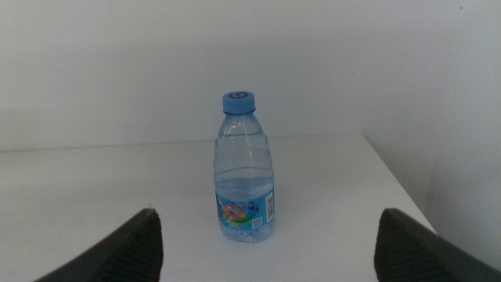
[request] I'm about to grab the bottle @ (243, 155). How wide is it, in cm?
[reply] 6.2 cm, roughly.
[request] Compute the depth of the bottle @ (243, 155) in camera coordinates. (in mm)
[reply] It's 358 mm away.
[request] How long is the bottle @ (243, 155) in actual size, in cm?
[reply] Probably 16.5 cm.
